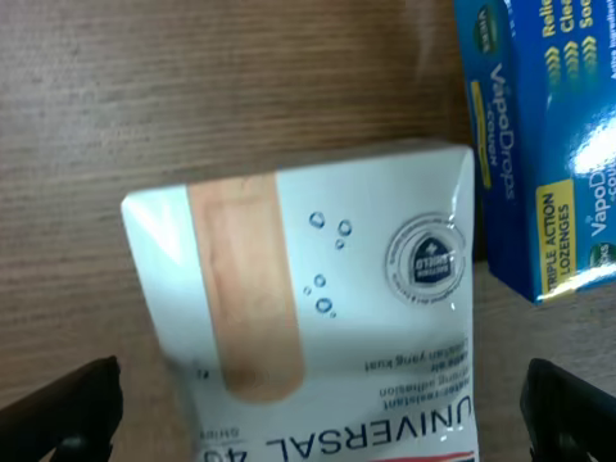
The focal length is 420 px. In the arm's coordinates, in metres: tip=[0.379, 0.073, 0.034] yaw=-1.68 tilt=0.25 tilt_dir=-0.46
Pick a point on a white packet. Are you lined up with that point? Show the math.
White packet: at (304, 262)
Going straight down, the gripper lands at: (319, 368)
Offset right in the image ≈ -0.003 m
Offset up in the image ≈ 0.027 m
Image right, in the arm's axes = (cos(yaw), sin(yaw)) = (cos(-1.68), sin(-1.68)) = (-0.109, -0.994)
Image up, in the arm's axes = (-sin(yaw), cos(yaw)) = (0.994, -0.109)
Move = offset right × image right + offset up × image up = -0.003 × (-0.109, -0.994) + 0.027 × (0.994, -0.109) = (0.027, 0.000) m
Goal = tip + move = (0.379, 0.073) + (0.027, 0.000) = (0.406, 0.073) m
Distance to move = √(0.027² + 0.000²) = 0.027 m
Lined up (within 0.02 m)? 0.027 ≥ 0.02, so no
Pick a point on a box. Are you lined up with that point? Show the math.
Box: at (601, 75)
Going straight down, the gripper lands at: (319, 368)
Offset right in the image ≈ 0.071 m
Offset up in the image ≈ 0.070 m
Image right, in the arm's axes = (cos(yaw), sin(yaw)) = (cos(-1.68), sin(-1.68)) = (-0.109, -0.994)
Image up, in the arm's axes = (-sin(yaw), cos(yaw)) = (0.994, -0.109)
Move = offset right × image right + offset up × image up = 0.071 × (-0.109, -0.994) + 0.070 × (0.994, -0.109) = (0.062, -0.078) m
Goal = tip + move = (0.379, 0.073) + (0.062, -0.078) = (0.441, -0.005) m
Distance to move = √(0.062² + (-0.078)²) = 0.100 m
Lined up (within 0.02 m)? 0.100 ≥ 0.02, so no
